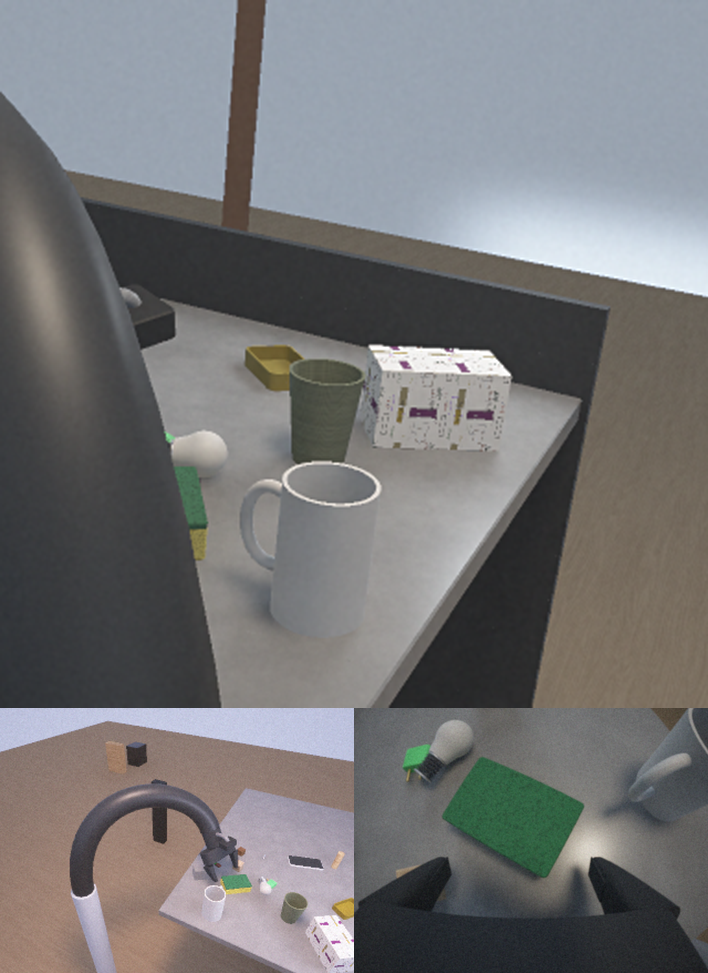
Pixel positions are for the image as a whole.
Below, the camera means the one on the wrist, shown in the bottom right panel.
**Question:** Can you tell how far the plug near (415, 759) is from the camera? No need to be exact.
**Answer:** About 19 centimetres.

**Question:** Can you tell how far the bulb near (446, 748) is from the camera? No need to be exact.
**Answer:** About 17 centimetres.

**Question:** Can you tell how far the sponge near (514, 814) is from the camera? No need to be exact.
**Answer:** About 16 centimetres.

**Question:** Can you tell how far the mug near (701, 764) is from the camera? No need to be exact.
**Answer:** About 9 centimetres.

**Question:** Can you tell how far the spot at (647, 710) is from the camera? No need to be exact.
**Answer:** About 20 centimetres.

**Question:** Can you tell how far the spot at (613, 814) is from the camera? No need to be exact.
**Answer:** About 18 centimetres.

